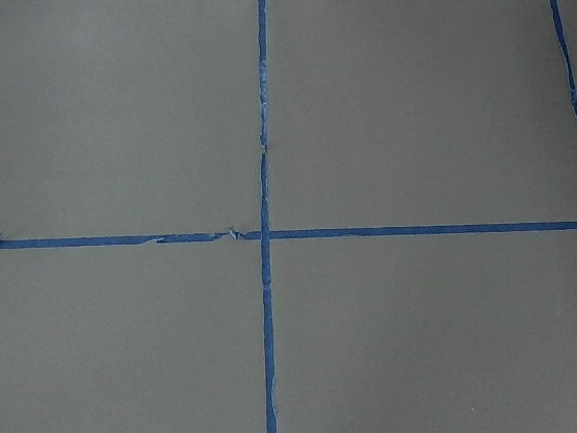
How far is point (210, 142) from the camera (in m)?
0.882
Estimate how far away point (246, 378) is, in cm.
76.6
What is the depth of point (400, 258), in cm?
83.0
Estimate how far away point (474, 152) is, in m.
0.888
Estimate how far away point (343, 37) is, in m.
0.948
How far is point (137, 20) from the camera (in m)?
0.951
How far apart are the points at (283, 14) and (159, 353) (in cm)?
45.9
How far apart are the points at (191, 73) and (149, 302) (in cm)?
29.2
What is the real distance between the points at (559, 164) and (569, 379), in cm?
25.5
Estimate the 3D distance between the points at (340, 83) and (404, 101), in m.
0.085
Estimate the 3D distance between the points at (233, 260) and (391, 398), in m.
0.228
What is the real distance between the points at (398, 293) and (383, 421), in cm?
13.8
